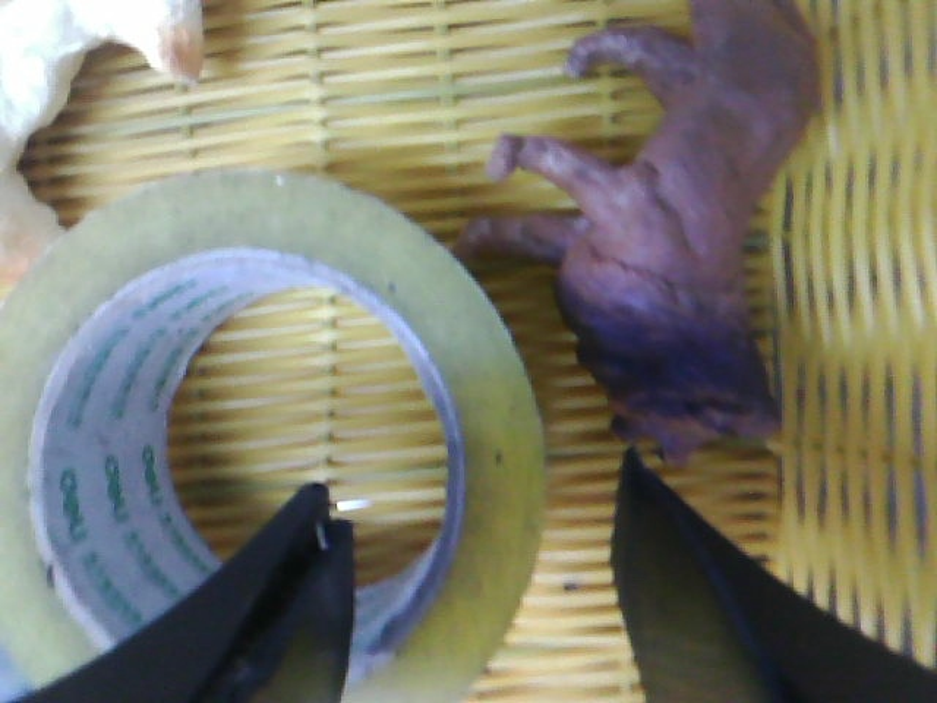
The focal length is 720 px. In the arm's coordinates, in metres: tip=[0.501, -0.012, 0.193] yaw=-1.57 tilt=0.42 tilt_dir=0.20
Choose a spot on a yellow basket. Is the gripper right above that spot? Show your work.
Yellow basket: at (388, 95)
Where the gripper would land: (487, 516)
Offset right in the image ≈ -0.026 m
Offset up in the image ≈ 0.094 m
Image right, in the arm's axes = (cos(yaw), sin(yaw)) = (cos(-1.57), sin(-1.57)) = (0.001, -1.000)
Image up, in the arm's axes = (-sin(yaw), cos(yaw)) = (1.000, 0.001)
Move = offset right * image right + offset up * image up = -0.026 * (0.001, -1.000) + 0.094 * (1.000, 0.001) = (0.094, 0.026) m
Goal = tip + move = (0.501, -0.012) + (0.094, 0.026) = (0.595, 0.014) m
Length of the move = sqrt(0.094^2 + 0.026^2) = 0.098 m
Lined up (within 0.02 m)? 0.098 >= 0.02, so no
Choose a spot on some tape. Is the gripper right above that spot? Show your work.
Tape: at (106, 322)
Where the gripper would land: (487, 516)
Offset right in the image ≈ -0.071 m
Offset up in the image ≈ 0.036 m
Image right, in the arm's axes = (cos(yaw), sin(yaw)) = (cos(-1.57), sin(-1.57)) = (0.001, -1.000)
Image up, in the arm's axes = (-sin(yaw), cos(yaw)) = (1.000, 0.001)
Move = offset right * image right + offset up * image up = -0.071 * (0.001, -1.000) + 0.036 * (1.000, 0.001) = (0.036, 0.071) m
Goal = tip + move = (0.501, -0.012) + (0.036, 0.071) = (0.537, 0.059) m
Length of the move = sqrt(0.036^2 + 0.071^2) = 0.080 m
Lined up (within 0.02 m)? 0.080 >= 0.02, so no
